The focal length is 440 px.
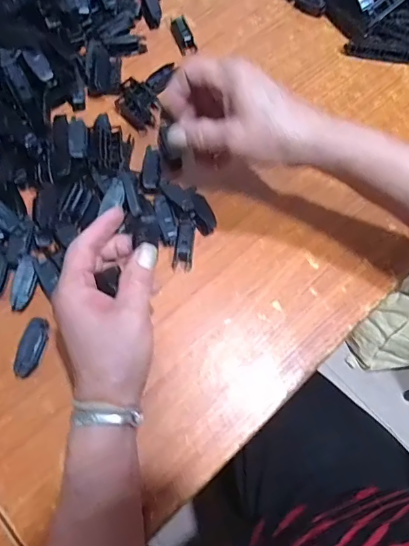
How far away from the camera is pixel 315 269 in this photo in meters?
0.42

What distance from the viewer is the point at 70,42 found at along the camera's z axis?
1.514 feet

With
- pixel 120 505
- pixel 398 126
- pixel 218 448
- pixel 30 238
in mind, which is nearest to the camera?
pixel 120 505

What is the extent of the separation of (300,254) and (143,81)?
250 millimetres

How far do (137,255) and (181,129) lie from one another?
10.9 centimetres

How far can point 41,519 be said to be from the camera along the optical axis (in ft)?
1.09

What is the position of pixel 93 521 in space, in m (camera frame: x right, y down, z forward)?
(-0.070, 0.158, 0.277)

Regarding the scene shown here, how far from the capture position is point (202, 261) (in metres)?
0.41

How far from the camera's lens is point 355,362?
3.153 feet

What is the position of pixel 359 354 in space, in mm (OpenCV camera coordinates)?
(339, 178, 952)

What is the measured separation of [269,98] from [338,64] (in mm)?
248

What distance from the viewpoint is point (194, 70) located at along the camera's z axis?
330 millimetres

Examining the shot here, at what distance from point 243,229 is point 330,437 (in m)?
0.23

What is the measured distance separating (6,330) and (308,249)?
0.947ft

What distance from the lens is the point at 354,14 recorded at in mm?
500

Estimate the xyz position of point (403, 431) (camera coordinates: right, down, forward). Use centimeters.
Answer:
(41.9, 33.4, 92.1)

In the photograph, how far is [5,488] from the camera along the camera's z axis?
0.34m

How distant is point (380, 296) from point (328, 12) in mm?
353

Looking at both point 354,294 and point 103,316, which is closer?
point 103,316

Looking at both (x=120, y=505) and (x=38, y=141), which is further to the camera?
(x=38, y=141)

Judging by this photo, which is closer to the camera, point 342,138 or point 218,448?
point 342,138

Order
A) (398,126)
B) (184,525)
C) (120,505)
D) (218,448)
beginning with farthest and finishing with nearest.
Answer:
1. (184,525)
2. (398,126)
3. (218,448)
4. (120,505)

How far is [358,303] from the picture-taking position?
1.334 ft
